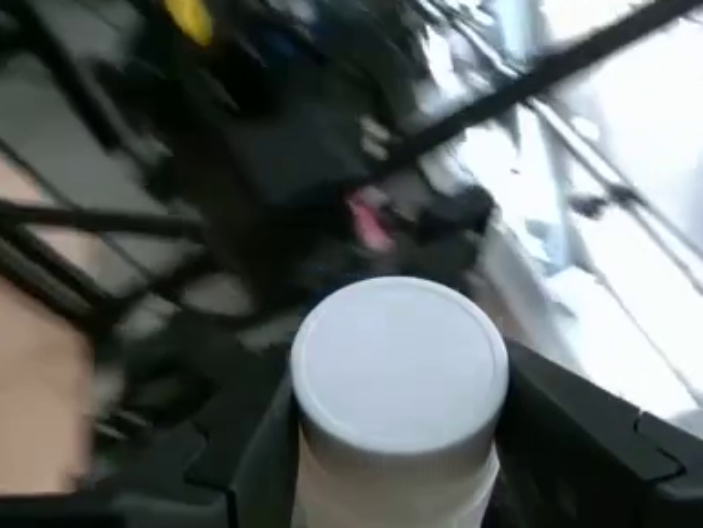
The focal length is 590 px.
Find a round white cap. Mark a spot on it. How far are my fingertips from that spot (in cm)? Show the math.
Where the fingertips would meet: pixel (387, 360), depth: about 11.0 cm
Round white cap: pixel (397, 350), depth: about 9.7 cm
Forward = object depth - fingertip depth = 9.7 - 11.0 = -1.3 cm
Right of the fingertips: about 0.1 cm
Down from the fingertips: about -0.4 cm
Straight-line distance = sqrt(forward^2 + right^2 + down^2) = sqrt((-1.3)^2 + 0.1^2 + (-0.4)^2) = 1.4 cm
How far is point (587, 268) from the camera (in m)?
3.85
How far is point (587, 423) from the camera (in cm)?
7.1
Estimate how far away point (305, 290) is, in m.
0.25
